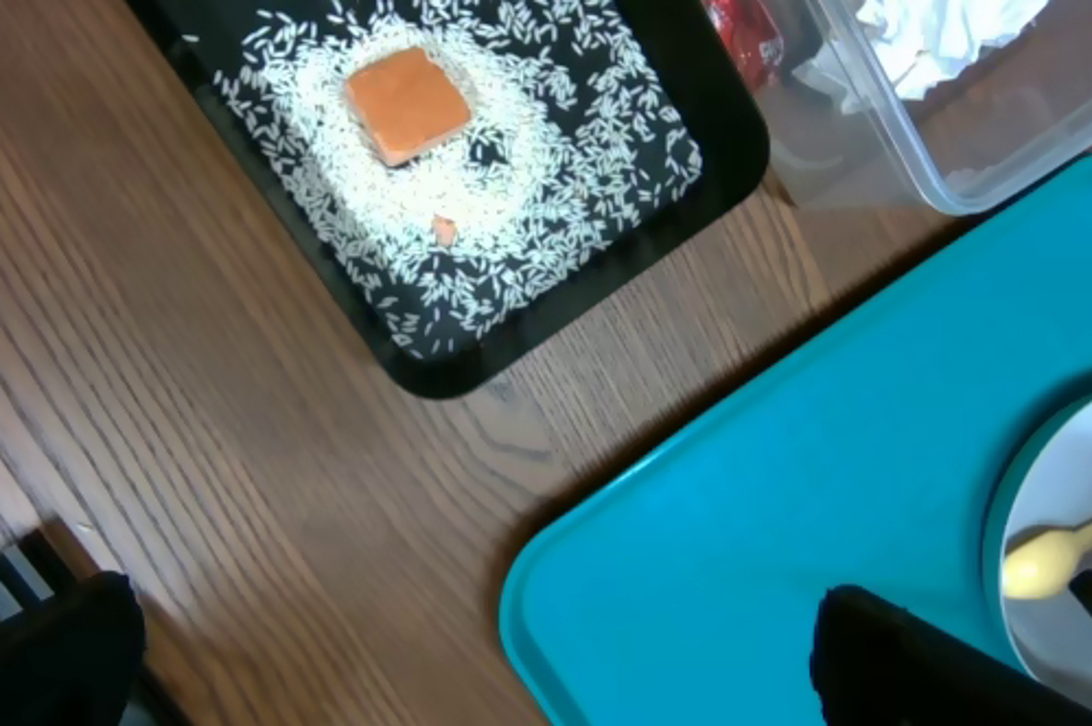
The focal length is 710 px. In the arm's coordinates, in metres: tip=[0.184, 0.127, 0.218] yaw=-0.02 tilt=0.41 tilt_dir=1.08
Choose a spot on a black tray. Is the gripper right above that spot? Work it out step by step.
Black tray: pixel (432, 370)
Where the gripper would land: (381, 389)
Gap right in the picture ≈ 0.022 m
Gap up in the picture ≈ 0.008 m
Picture right, in the arm's axes = (cos(yaw), sin(yaw)) = (cos(-0.02), sin(-0.02)) = (1.000, -0.020)
Picture up, in the arm's axes = (-sin(yaw), cos(yaw)) = (0.020, 1.000)
Move = gap right × picture right + gap up × picture up = 0.022 × (1.000, -0.020) + 0.008 × (0.020, 1.000) = (0.022, 0.008) m
Goal = tip + move = (0.184, 0.127) + (0.022, 0.008) = (0.206, 0.135) m
Distance to move = √(0.022² + 0.008²) = 0.023 m
Lined up (within 0.02 m)? 0.023 ≥ 0.02, so no
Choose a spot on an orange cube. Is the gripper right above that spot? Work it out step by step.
Orange cube: pixel (408, 99)
Where the gripper would land: (381, 389)
Gap right in the picture ≈ 0.010 m
Gap up in the picture ≈ 0.119 m
Picture right, in the arm's axes = (cos(yaw), sin(yaw)) = (cos(-0.02), sin(-0.02)) = (1.000, -0.020)
Picture up, in the arm's axes = (-sin(yaw), cos(yaw)) = (0.020, 1.000)
Move = gap right × picture right + gap up × picture up = 0.010 × (1.000, -0.020) + 0.119 × (0.020, 1.000) = (0.012, 0.119) m
Goal = tip + move = (0.184, 0.127) + (0.012, 0.119) = (0.196, 0.246) m
Distance to move = √(0.012² + 0.119²) = 0.120 m
Lined up (within 0.02 m)? 0.120 ≥ 0.02, so no
